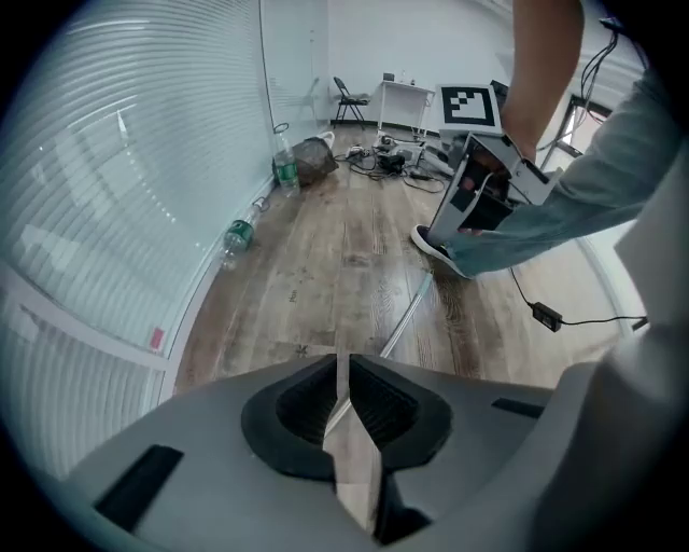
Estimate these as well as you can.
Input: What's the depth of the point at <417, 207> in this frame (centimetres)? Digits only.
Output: 70.1
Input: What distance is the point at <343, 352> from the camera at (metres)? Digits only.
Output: 0.356
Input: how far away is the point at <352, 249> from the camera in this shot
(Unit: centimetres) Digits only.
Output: 53.6
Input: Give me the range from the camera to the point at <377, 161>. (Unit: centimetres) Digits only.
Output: 96.3
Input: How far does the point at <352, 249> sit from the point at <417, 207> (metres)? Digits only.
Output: 0.425
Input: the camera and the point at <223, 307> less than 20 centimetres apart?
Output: No.
